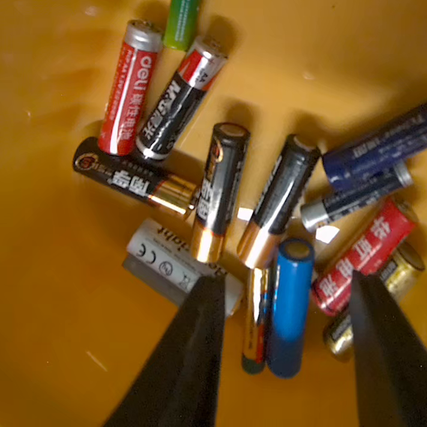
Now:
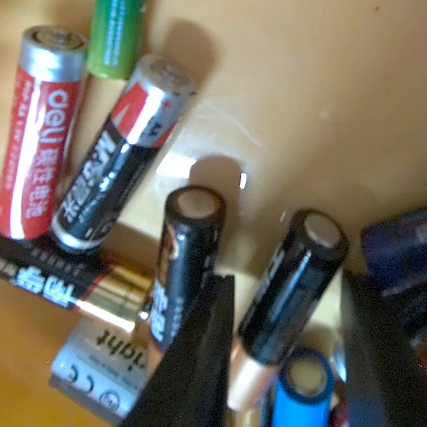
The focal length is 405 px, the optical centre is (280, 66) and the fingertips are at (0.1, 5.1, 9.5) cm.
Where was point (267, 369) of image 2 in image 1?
[272, 236]
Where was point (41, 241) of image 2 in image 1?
[127, 156]
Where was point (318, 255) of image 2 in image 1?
[302, 157]
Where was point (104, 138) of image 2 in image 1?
[173, 84]
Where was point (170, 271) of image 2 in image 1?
[216, 170]
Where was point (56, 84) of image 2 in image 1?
[145, 52]
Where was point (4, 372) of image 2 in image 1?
[97, 248]
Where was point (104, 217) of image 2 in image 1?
[170, 137]
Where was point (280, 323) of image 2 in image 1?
[279, 202]
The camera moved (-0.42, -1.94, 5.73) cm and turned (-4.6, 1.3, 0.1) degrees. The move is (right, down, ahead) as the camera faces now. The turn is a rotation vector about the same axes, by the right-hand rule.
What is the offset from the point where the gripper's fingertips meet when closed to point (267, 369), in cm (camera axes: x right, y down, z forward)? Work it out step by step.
Match in image 1: (272, 236)
Lens distortion: small
Without the rotation = (272, 236) rotated by (4.6, -1.3, -0.1) degrees = (263, 199)
Disparity in y = 199 - 369 = -170 px
Pixels from centre = 199 - 66 = 133 px
Depth = (focal length * move down - pixels from centre * move ahead) / disparity = (405 * (-1.94) - 133 * 5.73) / (-170) = (-785.7 - 762.09) / (-170) = -1547.79 / (-170) = 9.1 cm
Right of the camera: about -0.3 cm
Down from the camera: about 6.4 cm
Offset = (right, down, depth) - fingertips = (-0.3, 6.4, 9.1) - (0.1, 5.1, 9.5) = (-0.4, 1.3, -0.4) cm
Between the fingers? maybe
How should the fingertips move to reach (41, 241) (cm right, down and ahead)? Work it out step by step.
Match in image 1: (127, 156)
Lens distortion: small
Without the rotation = (127, 156) rotated by (4.6, -1.3, -0.1) degrees = (119, 123)
Disparity in y = 123 - 241 = -118 px
Pixels from centre = 123 - 66 = 57 px
Depth = (focal length * move down - pixels from centre * move ahead) / disparity = (405 * (-1.94) - 57 * 5.73) / (-118) = (-785.7 - 326.61) / (-118) = -1112.31 / (-118) = 9.4 cm
Right of the camera: about -5.6 cm
Down from the camera: about 3.8 cm
Offset = (right, down, depth) - fingertips = (-5.6, 3.8, 9.4) - (0.1, 5.1, 9.5) = (-5.7, -1.3, -0.1) cm
Between the fingers? no
